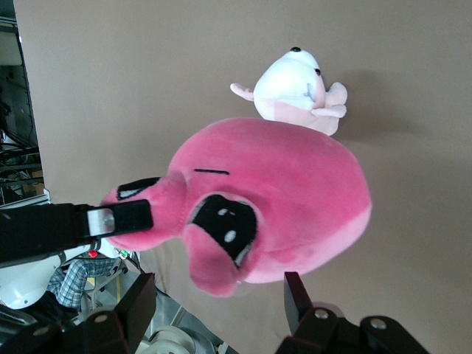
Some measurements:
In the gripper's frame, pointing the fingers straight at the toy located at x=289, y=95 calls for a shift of 8.4 cm to the right and 14.6 cm up.
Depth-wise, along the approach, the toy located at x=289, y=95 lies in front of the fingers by 24.3 cm.
